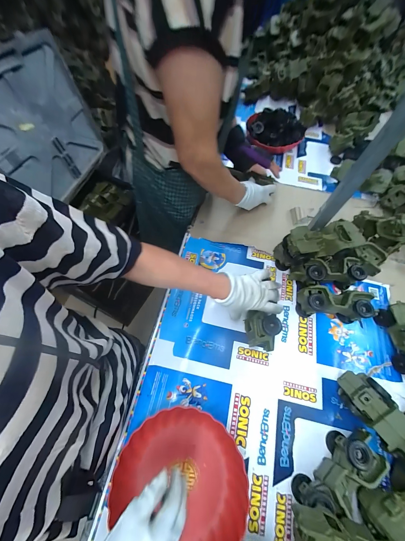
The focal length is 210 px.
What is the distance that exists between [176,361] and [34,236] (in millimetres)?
417

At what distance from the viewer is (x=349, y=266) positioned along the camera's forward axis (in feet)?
1.846

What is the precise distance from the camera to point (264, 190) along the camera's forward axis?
0.650 metres

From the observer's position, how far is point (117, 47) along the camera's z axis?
1.184ft

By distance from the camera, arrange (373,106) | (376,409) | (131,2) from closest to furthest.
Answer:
(131,2) → (376,409) → (373,106)

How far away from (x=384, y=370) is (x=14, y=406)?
70.4cm

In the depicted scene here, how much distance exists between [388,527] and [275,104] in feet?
4.528

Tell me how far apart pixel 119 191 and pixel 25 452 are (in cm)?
79.8

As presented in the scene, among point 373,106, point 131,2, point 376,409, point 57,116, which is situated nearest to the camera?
point 131,2

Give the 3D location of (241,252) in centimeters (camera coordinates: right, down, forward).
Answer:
(12.1, -5.7, 65.5)

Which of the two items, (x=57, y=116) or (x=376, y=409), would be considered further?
(x=57, y=116)

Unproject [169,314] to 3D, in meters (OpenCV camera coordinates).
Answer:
(-0.088, 0.117, 0.568)

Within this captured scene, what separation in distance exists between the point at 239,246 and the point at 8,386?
59.0 centimetres

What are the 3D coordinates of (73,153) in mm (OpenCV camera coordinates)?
(-420, -379, 683)

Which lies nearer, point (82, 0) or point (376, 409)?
point (376, 409)

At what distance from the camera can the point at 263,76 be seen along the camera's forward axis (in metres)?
1.076

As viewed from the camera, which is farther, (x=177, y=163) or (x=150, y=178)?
(x=150, y=178)

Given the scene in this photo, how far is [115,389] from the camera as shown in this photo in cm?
35.5

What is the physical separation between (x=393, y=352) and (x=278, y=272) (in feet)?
1.115

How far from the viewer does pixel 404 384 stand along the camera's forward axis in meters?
0.501

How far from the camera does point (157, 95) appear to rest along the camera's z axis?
1.230ft

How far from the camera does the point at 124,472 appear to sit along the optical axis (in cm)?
39.8

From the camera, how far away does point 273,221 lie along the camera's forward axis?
69.6 cm
